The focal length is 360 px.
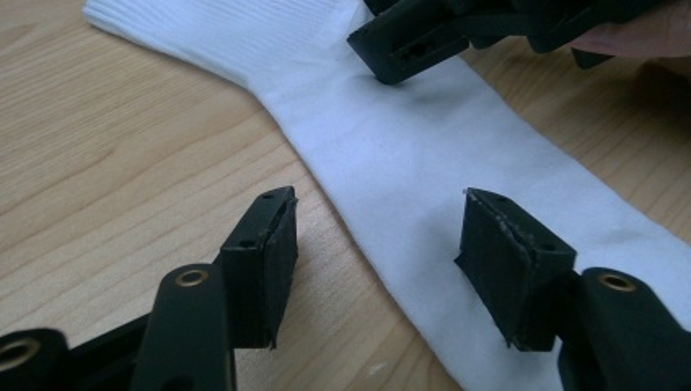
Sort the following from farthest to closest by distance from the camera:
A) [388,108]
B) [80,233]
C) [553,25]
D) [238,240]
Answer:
[388,108] → [80,233] → [553,25] → [238,240]

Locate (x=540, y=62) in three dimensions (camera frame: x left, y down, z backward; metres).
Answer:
(-0.087, -0.060, -0.158)

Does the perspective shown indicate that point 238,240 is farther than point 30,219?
No

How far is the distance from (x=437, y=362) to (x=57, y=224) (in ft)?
0.403

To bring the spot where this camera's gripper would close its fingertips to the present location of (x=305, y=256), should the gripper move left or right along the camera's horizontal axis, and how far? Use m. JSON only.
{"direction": "left", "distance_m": 0.022}

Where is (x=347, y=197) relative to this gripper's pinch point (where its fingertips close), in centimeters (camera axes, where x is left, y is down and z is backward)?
(0.9, -0.7, -0.3)

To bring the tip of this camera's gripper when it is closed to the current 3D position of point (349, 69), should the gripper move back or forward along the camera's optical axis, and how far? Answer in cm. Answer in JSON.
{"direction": "forward", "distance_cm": 3.2}

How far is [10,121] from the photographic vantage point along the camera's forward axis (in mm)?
133

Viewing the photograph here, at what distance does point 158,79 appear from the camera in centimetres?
14.7

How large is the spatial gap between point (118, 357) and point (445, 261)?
8.1 centimetres

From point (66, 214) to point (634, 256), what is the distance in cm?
17.2

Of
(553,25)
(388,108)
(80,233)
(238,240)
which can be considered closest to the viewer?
(238,240)

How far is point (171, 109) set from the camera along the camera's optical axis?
13.8cm

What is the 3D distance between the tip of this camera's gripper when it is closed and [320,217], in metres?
0.018

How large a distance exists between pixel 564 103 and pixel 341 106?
9.2 cm

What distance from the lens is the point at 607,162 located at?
0.129 metres

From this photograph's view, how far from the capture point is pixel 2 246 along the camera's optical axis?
10.7 cm

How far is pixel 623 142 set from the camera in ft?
0.440

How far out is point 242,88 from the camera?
14.5 cm

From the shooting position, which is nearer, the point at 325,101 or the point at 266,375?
the point at 266,375

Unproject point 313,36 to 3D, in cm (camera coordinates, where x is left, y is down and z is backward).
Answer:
(1.4, -7.1, -15.7)

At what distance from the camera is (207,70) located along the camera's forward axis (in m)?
0.150

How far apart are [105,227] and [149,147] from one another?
0.107 feet

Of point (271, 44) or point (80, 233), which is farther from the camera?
point (271, 44)

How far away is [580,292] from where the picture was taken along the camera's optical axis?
63 mm

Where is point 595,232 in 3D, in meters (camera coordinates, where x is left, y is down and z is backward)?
(-0.077, 0.011, -0.109)

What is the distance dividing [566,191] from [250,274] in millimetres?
110
